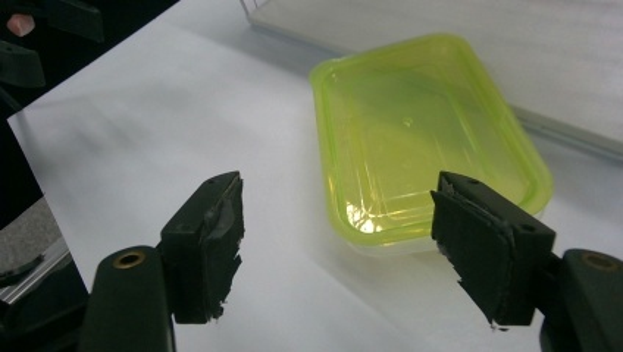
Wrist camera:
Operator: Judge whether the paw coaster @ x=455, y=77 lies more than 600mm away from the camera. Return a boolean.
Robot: I can't tell, because I don't see any paw coaster.
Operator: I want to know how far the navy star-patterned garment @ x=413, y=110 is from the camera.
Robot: I can't tell, because I don't see any navy star-patterned garment.
